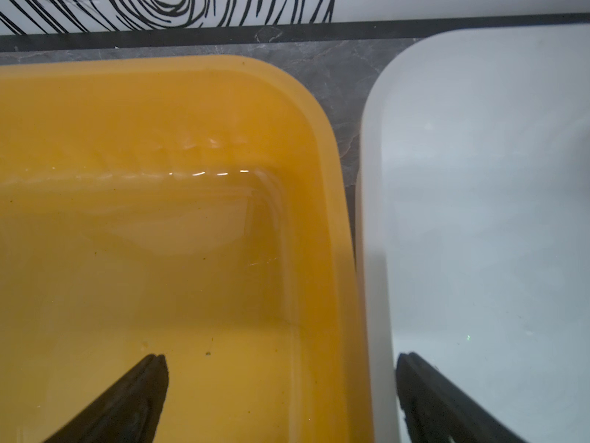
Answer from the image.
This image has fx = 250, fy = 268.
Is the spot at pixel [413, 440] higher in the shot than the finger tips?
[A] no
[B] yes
A
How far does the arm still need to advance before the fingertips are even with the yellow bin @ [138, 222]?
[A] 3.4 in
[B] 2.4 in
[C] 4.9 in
A
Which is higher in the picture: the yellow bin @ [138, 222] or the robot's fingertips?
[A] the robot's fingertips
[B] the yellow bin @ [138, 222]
B
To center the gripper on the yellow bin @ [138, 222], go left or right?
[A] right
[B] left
B
